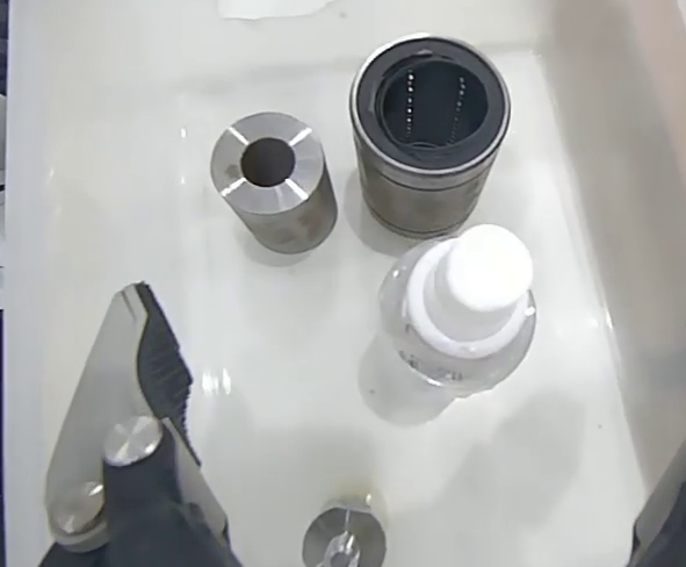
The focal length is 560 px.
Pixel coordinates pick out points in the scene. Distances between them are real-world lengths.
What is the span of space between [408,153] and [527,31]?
0.122 m

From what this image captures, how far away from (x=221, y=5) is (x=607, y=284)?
18.8cm

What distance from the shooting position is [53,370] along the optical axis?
0.148 m

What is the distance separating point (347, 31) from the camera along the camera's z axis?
0.234 metres

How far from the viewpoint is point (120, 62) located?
23.4 cm

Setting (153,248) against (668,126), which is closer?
(668,126)

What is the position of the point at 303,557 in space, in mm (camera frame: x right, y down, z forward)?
(-12, 80, 172)

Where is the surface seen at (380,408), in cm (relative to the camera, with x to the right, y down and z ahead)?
(1.4, 4.9, 22.4)

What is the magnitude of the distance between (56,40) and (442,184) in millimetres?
119

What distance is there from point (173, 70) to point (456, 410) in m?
0.188

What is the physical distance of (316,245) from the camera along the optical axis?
240mm

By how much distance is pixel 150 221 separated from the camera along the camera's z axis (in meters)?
0.246

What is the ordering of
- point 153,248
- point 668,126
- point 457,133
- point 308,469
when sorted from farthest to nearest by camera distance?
point 153,248 → point 308,469 → point 457,133 → point 668,126

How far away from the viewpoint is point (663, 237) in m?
0.174

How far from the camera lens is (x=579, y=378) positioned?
0.710ft

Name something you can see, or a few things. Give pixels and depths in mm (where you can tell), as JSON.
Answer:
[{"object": "dark cylindrical bearing", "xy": [431, 137]}, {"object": "smaller grey metal bushing", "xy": [275, 181], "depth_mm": 208}, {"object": "white cap", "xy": [461, 314]}]

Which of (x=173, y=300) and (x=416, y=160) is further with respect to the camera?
(x=173, y=300)

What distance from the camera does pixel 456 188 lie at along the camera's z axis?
0.595ft
